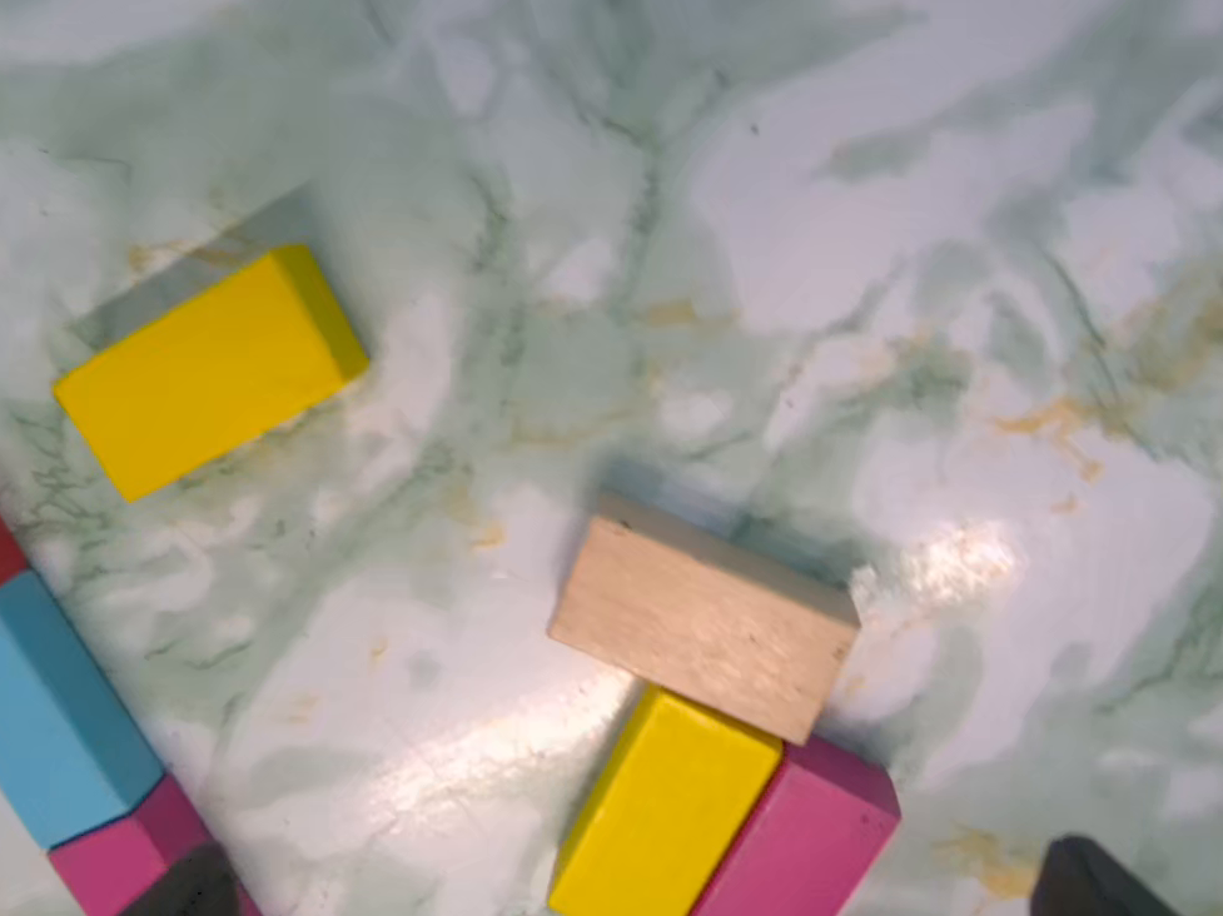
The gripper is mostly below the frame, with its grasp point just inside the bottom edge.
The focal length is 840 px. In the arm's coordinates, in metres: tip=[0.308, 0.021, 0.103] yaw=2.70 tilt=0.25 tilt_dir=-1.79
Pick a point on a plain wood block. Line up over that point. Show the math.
Plain wood block: at (682, 607)
Spot straight below the gripper: (642, 583)
Offset right in the image ≈ 0.009 m
Offset up in the image ≈ -0.005 m
Image right, in the arm's axes = (cos(yaw), sin(yaw)) = (cos(2.70), sin(2.70)) = (-0.904, 0.427)
Image up, in the arm's axes = (-sin(yaw), cos(yaw)) = (-0.427, -0.904)
Move = offset right × image right + offset up × image up = 0.009 × (-0.904, 0.427) + (-0.005) × (-0.427, -0.904) = (-0.006, 0.008) m
New position = tip + move = (0.308, 0.021) + (-0.006, 0.008) = (0.302, 0.029) m
Distance to move = √((-0.006)² + 0.008²) = 0.010 m
Lined up before the move (within 0.02 m)? 0.010 < 0.02, so yes
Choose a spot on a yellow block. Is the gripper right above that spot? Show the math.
Yellow block: at (257, 352)
Spot straight below the gripper: (642, 583)
Offset right in the image ≈ -0.078 m
Offset up in the image ≈ 0.045 m
Image right, in the arm's axes = (cos(yaw), sin(yaw)) = (cos(2.70), sin(2.70)) = (-0.904, 0.427)
Image up, in the arm's axes = (-sin(yaw), cos(yaw)) = (-0.427, -0.904)
Move = offset right × image right + offset up × image up = -0.078 × (-0.904, 0.427) + 0.045 × (-0.427, -0.904) = (0.051, -0.074) m
New position = tip + move = (0.308, 0.021) + (0.051, -0.074) = (0.359, -0.053) m
Distance to move = √(0.051² + (-0.074)²) = 0.090 m
Lined up (within 0.02 m)? 0.090 ≥ 0.02, so no
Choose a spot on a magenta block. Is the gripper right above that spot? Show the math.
Magenta block: at (824, 821)
Spot straight below the gripper: (642, 583)
Offset right in the image ≈ 0.040 m
Offset up in the image ≈ -0.052 m
Image right, in the arm's axes = (cos(yaw), sin(yaw)) = (cos(2.70), sin(2.70)) = (-0.904, 0.427)
Image up, in the arm's axes = (-sin(yaw), cos(yaw)) = (-0.427, -0.904)
Move = offset right × image right + offset up × image up = 0.040 × (-0.904, 0.427) + (-0.052) × (-0.427, -0.904) = (-0.014, 0.064) m
New position = tip + move = (0.308, 0.021) + (-0.014, 0.064) = (0.294, 0.085) m
Distance to move = √((-0.014)² + 0.064²) = 0.066 m
Lined up (within 0.02 m)? 0.066 ≥ 0.02, so no
